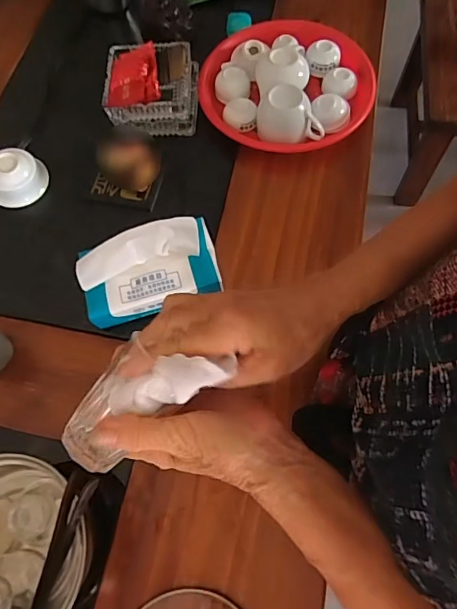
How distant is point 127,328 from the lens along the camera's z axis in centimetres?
59.0

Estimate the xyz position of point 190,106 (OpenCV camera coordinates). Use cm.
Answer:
(-5.3, -28.7, 64.4)

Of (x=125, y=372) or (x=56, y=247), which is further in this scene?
(x=56, y=247)

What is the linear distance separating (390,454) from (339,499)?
45 mm

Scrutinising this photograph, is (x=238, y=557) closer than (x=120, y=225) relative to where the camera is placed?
Yes

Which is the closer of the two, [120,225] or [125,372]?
[125,372]

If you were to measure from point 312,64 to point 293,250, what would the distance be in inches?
11.92

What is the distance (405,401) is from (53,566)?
34.2 centimetres

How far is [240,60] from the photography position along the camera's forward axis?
0.677 metres

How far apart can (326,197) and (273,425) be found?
1.292ft

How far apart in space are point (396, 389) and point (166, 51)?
0.564 m

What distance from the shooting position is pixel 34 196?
2.182 feet

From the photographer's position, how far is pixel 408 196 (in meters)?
1.339

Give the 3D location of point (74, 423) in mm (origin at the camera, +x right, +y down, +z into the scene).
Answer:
(-104, 77, 330)

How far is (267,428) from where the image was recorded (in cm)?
32.1

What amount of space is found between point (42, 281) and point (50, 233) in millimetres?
69

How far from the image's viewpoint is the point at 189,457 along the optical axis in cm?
30.9

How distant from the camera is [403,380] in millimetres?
330

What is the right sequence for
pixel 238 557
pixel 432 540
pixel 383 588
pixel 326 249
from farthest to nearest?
pixel 326 249
pixel 238 557
pixel 383 588
pixel 432 540

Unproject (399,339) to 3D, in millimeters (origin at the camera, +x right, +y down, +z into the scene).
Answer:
(125, 23, 343)

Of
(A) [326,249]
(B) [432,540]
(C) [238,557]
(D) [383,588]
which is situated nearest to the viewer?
(B) [432,540]

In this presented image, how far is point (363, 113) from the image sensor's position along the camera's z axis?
0.635 m

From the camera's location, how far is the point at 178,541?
0.509 metres
